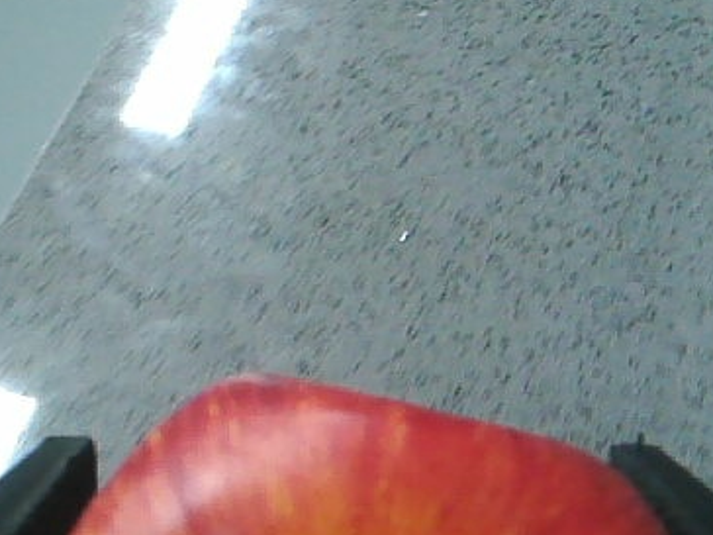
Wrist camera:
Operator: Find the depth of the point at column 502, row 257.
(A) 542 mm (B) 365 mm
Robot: B
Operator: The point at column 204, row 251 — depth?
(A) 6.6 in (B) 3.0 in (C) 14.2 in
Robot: C
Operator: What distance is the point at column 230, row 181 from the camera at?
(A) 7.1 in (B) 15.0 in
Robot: B
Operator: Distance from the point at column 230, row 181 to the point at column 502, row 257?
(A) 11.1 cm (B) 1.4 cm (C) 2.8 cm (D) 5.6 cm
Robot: A
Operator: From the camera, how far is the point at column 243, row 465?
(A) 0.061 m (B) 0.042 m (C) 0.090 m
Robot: C
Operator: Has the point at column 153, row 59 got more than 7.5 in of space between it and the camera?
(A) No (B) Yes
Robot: B
